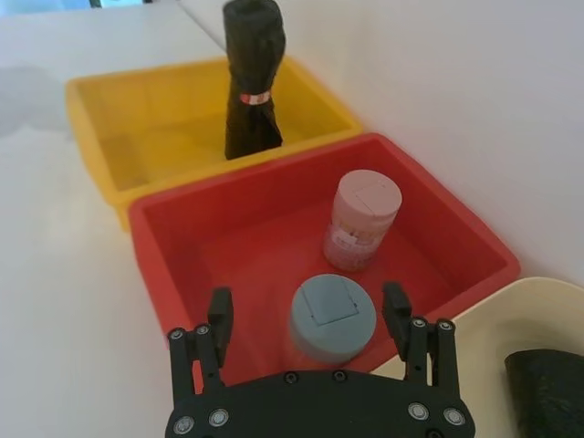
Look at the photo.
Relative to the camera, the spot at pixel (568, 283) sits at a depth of 24.6 centimeters.
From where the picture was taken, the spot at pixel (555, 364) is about 24.1 centimeters away.
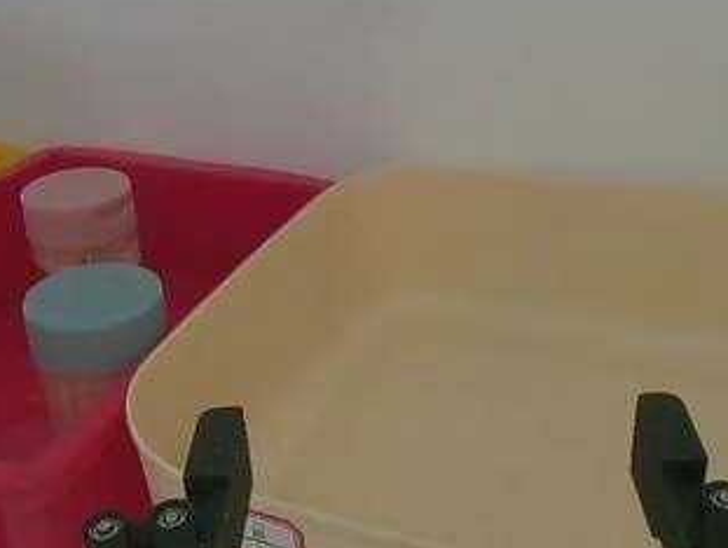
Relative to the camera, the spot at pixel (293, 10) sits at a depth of 45.2 centimeters.
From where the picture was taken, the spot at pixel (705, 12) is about 38.5 centimeters away.
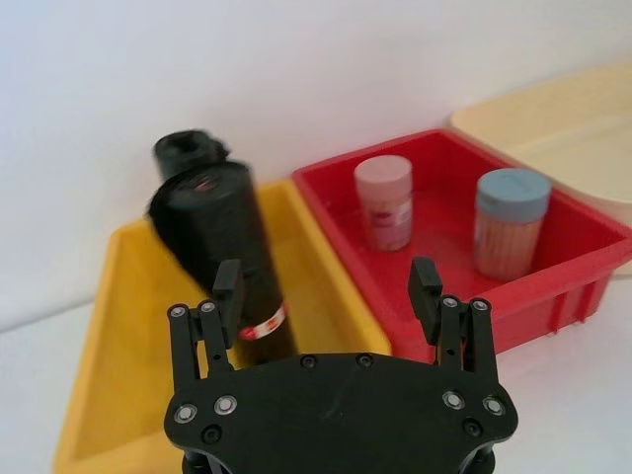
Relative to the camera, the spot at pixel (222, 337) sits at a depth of 14.4 centimeters.
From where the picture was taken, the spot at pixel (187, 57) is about 32.2 centimeters away.
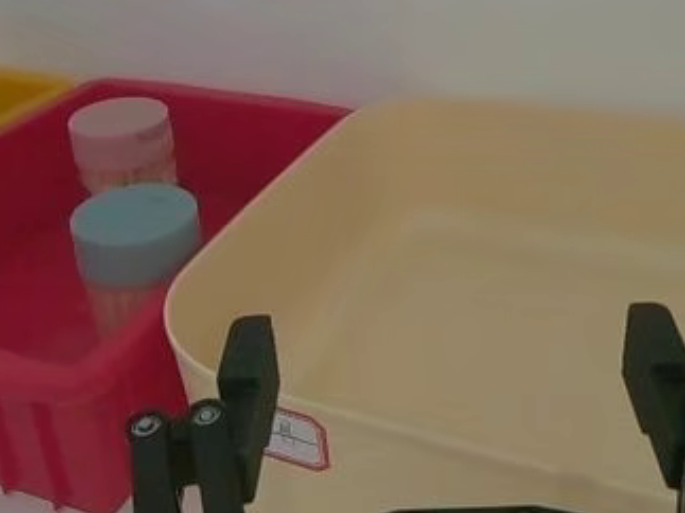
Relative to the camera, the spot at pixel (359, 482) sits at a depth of 24.1 centimeters.
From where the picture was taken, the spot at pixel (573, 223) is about 45.1 centimeters away.
